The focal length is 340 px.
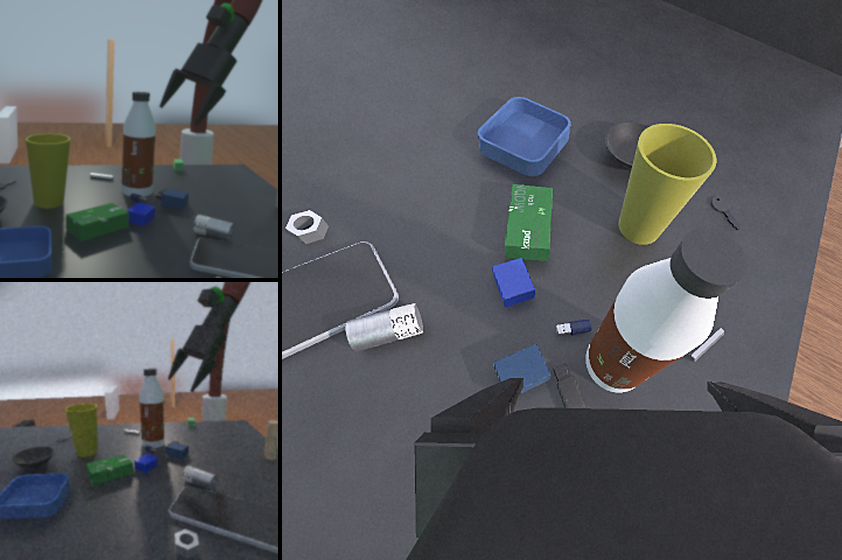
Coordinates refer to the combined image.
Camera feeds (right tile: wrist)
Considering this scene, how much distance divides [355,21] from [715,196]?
568 mm

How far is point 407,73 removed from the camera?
0.458 m

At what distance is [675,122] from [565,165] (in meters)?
0.192

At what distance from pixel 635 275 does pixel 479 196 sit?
240mm

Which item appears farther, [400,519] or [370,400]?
[370,400]

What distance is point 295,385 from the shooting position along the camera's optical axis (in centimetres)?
26.6

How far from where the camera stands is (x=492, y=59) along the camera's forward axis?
495 millimetres

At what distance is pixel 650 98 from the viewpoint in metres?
0.493

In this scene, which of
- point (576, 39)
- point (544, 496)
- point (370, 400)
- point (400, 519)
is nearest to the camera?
point (544, 496)

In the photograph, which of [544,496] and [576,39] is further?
[576,39]

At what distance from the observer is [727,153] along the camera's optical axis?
1.486 ft

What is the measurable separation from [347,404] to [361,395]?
10 millimetres

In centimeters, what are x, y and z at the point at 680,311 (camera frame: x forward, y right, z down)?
(16.2, 5.8, 1.5)

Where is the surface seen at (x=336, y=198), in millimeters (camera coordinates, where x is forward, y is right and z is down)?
(351, -228, -83)

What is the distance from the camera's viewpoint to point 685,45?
57.9 centimetres

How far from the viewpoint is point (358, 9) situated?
1.692 ft

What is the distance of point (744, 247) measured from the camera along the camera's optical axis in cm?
37.7
